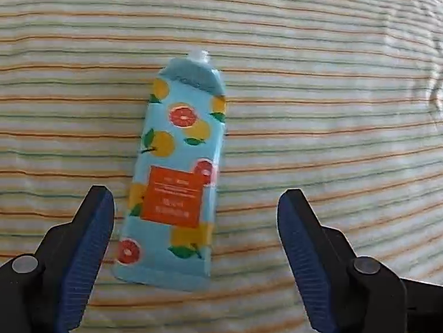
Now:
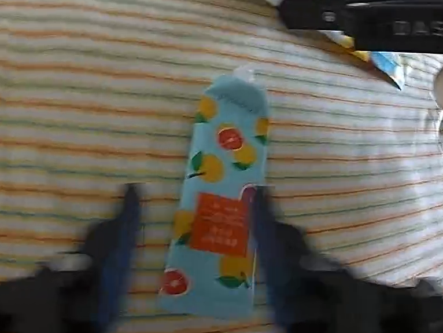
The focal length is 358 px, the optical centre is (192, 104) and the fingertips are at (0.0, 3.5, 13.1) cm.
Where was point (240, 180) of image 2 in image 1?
[192, 155]
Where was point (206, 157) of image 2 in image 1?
[158, 134]
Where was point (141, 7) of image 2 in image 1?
[107, 6]
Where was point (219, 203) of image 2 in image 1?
[171, 176]
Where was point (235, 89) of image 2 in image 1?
[187, 70]
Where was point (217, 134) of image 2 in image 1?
[169, 113]
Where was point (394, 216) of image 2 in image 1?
[372, 189]
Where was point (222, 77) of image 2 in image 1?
[174, 60]
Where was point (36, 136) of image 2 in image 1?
[11, 127]
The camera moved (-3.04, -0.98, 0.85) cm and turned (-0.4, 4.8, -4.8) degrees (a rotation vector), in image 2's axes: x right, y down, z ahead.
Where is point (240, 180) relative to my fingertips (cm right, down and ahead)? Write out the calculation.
In image 1: (192, 155)
Lens distortion: small
With the camera's turn undone = (192, 155) rotated by (0.4, -4.8, 4.8) degrees = (158, 151)
Shift in x = 158 − 240 = -82 px
Pixels from centre = 158 − 192 = -34 px
Depth = (focal length × move right − pixels from centre × move ahead) / shift = (358 × (-3.04) − (-34) × 0.85) / (-82) = (-1088.32 − (-28.9)) / (-82) = -1059.42 / (-82) = 12.9 cm
Right of the camera = (x − centre x) × depth / focal length = (240 − 192) × 12.9 / 358 = 1.7 cm
Down from the camera = (y − centre y) × depth / focal length = (180 − 104) × 12.9 / 358 = 2.7 cm
Offset = (right, down, depth) − fingertips = (1.7, 2.7, 12.9) − (0.0, 3.5, 13.1) = (1.7, -0.8, -0.2) cm
Between the fingers? yes
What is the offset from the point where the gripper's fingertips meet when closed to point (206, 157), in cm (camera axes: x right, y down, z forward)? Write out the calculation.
In image 1: (158, 134)
Lens distortion: small
With the camera's turn undone = (158, 134) rotated by (0.4, -4.8, 4.8) degrees = (125, 128)
Shift in x = 125 − 206 = -81 px
Pixels from centre = 125 − 192 = -67 px
Depth = (focal length × move right − pixels from centre × move ahead) / shift = (358 × (-3.04) − (-67) × 0.85) / (-81) = (-1088.32 − (-56.95)) / (-81) = -1031.37 / (-81) = 12.7 cm
Right of the camera = (x − centre x) × depth / focal length = (206 − 192) × 12.7 / 358 = 0.5 cm
Down from the camera = (y − centre y) × depth / focal length = (157 − 104) × 12.7 / 358 = 1.9 cm
Offset = (right, down, depth) − fingertips = (0.5, 1.9, 12.7) − (0.0, 3.5, 13.1) = (0.5, -1.6, -0.4) cm
Between the fingers? maybe
